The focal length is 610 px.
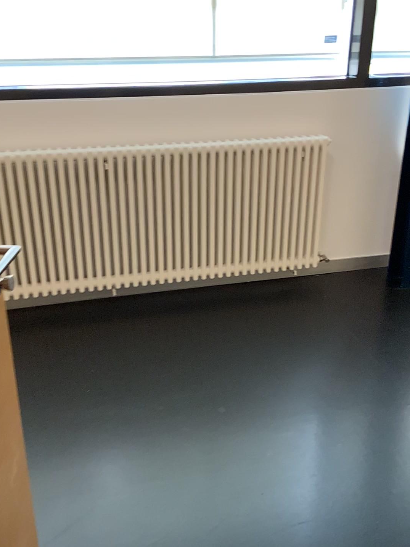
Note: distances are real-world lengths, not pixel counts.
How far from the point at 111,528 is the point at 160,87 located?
196 centimetres

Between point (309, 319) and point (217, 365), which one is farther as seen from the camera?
point (309, 319)

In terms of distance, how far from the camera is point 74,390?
2.56m

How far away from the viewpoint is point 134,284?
3.24 meters

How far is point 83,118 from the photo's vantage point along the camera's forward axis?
9.47ft

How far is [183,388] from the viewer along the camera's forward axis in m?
2.59

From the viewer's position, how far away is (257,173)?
3119mm

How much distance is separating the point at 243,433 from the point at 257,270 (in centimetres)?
123

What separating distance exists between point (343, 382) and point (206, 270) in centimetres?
102

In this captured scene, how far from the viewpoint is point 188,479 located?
6.94 ft

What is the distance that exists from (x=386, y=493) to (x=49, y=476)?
113 cm

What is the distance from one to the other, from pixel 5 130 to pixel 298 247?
1.63 m

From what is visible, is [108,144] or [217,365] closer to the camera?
[217,365]

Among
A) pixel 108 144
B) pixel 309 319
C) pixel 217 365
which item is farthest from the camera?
pixel 309 319

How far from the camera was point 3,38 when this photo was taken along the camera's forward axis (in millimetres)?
2805

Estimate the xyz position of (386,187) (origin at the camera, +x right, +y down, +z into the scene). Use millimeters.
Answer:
(1042, -492, 3462)

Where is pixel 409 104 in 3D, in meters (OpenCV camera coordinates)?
(1.06, -0.87, 3.10)

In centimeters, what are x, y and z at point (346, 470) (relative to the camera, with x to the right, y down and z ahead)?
(49, 68, 214)

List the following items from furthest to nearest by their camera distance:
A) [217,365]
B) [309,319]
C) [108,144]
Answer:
[309,319] > [108,144] > [217,365]

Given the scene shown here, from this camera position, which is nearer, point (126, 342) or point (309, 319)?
point (126, 342)

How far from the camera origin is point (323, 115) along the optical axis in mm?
3183

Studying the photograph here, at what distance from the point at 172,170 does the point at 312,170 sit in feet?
2.48

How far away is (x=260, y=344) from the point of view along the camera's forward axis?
289 cm
